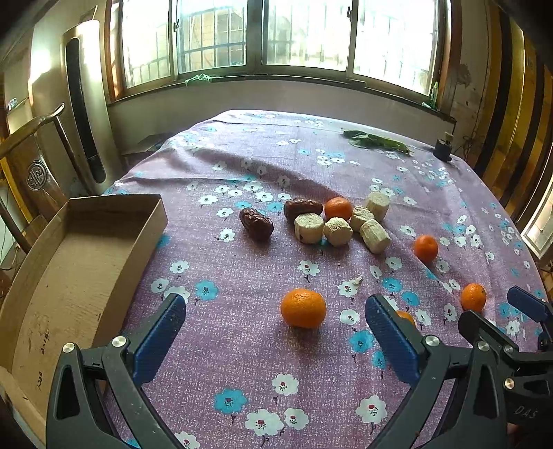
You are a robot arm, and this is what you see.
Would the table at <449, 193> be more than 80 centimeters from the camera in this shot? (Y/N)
N.

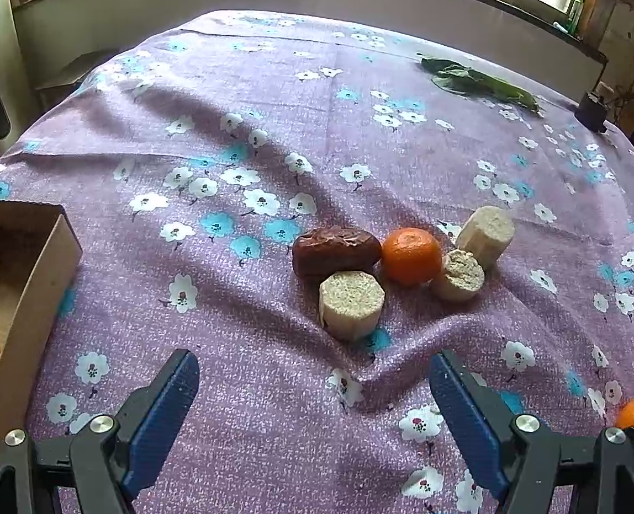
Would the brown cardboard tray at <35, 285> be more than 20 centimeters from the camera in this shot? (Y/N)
N.

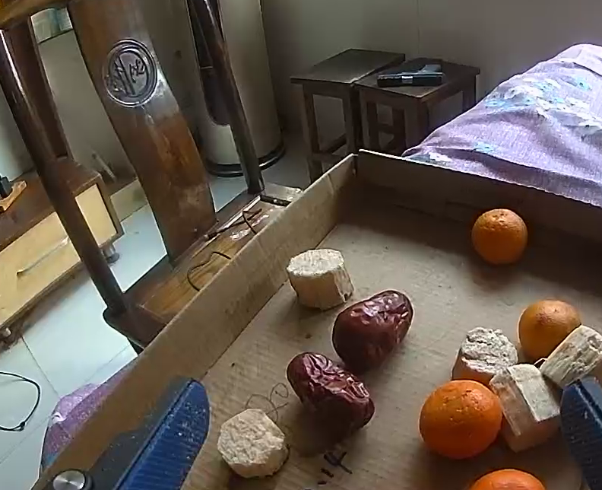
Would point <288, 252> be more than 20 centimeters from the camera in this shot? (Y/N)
Y.

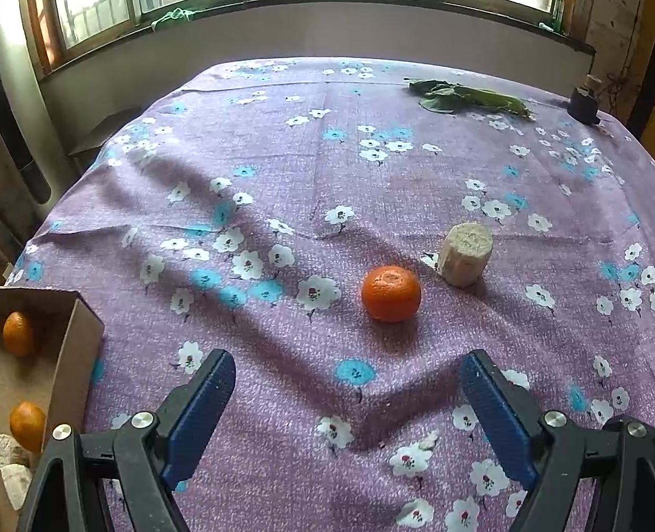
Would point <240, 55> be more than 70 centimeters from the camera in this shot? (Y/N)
Y.

